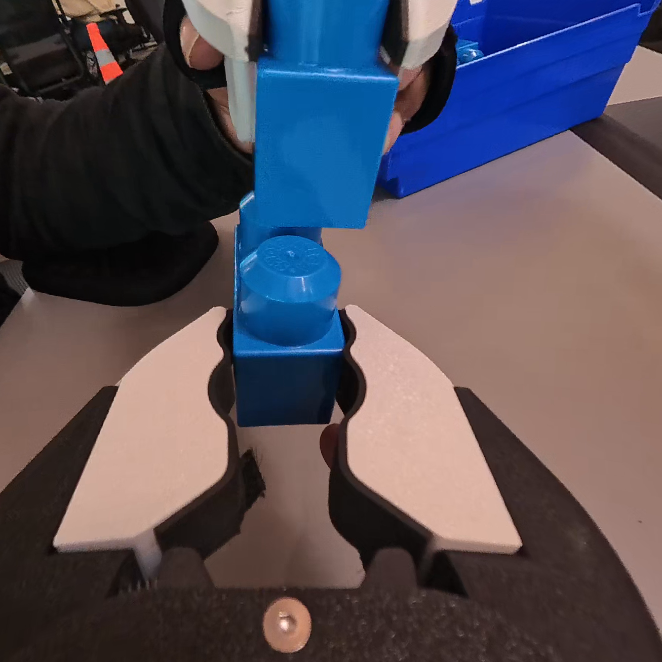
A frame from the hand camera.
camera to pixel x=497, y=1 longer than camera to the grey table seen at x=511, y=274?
yes
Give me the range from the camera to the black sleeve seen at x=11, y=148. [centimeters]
29.8cm
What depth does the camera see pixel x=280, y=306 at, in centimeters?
9.9cm
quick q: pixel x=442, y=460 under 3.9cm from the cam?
no
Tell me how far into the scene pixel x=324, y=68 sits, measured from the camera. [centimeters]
8.6cm
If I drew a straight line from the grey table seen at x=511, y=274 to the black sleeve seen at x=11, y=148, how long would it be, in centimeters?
39.6cm
